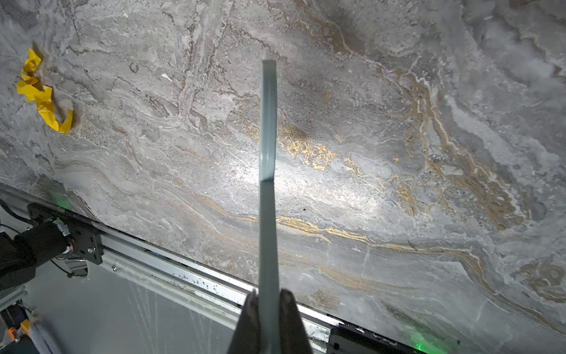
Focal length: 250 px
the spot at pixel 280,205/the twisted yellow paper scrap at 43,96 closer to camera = The spot at pixel 280,205.
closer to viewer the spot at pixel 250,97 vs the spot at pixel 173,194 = The spot at pixel 250,97.
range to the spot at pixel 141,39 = 279mm.
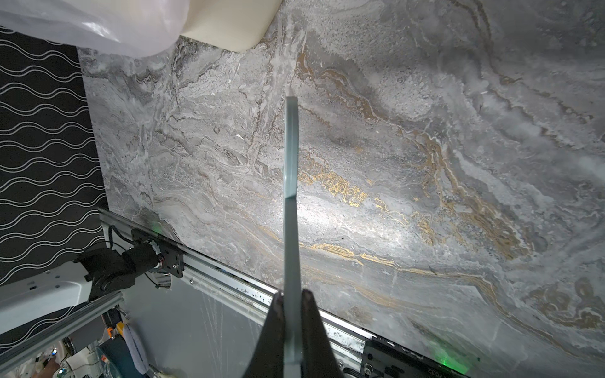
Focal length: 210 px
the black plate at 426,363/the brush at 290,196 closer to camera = The brush.
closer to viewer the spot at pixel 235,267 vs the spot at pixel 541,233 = The spot at pixel 541,233.
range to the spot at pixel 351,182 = 271mm.
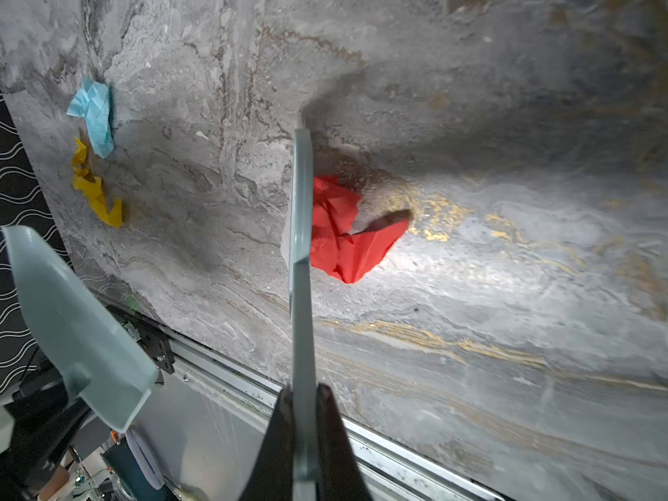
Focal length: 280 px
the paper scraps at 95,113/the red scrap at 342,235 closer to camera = The red scrap.
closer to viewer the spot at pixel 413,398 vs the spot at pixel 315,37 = The spot at pixel 315,37.
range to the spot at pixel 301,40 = 164mm.
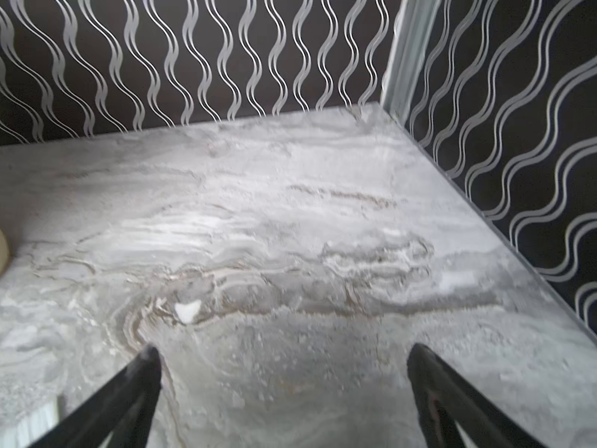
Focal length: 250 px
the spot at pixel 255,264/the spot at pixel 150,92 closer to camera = The spot at pixel 255,264.
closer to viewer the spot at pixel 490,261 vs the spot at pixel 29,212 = The spot at pixel 490,261.
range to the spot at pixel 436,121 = 403mm.
